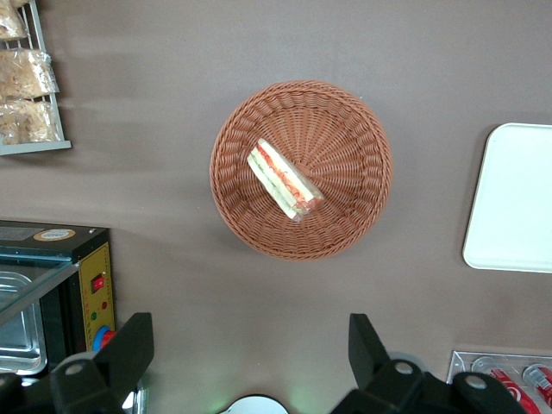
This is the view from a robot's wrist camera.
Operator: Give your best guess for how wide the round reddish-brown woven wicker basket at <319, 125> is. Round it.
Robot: Close to 29 cm.
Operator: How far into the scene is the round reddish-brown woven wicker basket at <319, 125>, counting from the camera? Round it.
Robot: The camera is 56 cm from the round reddish-brown woven wicker basket at <319, 125>.
